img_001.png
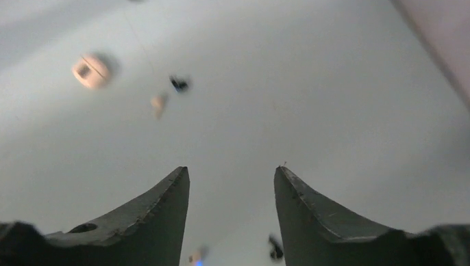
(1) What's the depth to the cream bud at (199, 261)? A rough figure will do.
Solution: The depth is 38 centimeters.
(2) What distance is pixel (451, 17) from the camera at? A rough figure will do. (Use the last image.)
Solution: Close to 40 centimeters.
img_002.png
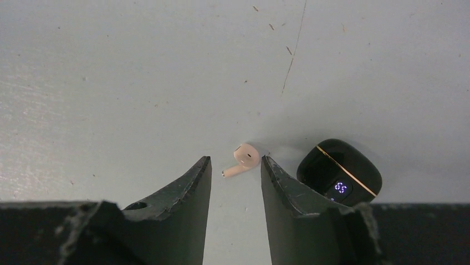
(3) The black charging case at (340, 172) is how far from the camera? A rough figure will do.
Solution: I'd estimate 15 centimeters.
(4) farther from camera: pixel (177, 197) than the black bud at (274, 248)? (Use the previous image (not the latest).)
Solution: no
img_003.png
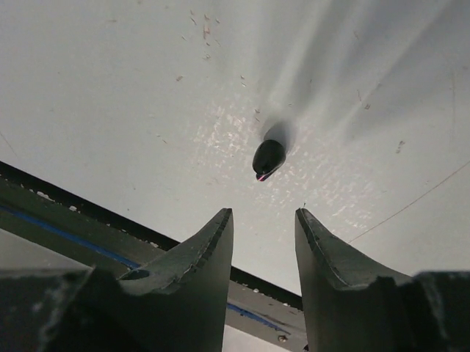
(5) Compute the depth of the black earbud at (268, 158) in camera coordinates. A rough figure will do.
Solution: It's 16 centimeters away.
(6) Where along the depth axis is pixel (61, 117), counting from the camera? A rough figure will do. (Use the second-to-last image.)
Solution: It's about 17 centimeters away.
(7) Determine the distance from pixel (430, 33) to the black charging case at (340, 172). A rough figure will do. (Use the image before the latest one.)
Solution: Looks like 11 centimeters.
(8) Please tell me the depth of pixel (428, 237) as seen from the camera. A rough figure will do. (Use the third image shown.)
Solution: Approximately 17 centimeters.
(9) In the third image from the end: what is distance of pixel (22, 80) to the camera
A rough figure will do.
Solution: About 47 centimeters from the camera.
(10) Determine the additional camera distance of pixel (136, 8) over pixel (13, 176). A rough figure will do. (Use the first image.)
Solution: 7 centimeters farther.
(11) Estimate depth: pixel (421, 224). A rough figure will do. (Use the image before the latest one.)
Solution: Estimated at 3 centimeters.
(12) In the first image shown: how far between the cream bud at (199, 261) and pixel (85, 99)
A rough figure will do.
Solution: Straight line: 30 centimeters.
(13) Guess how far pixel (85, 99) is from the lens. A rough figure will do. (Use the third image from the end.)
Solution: Approximately 46 centimeters.
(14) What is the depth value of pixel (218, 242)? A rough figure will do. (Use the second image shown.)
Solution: About 19 centimeters.
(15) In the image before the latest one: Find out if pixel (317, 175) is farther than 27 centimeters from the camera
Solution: no
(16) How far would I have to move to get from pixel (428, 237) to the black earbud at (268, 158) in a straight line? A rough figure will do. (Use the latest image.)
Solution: Around 11 centimeters, point to point.
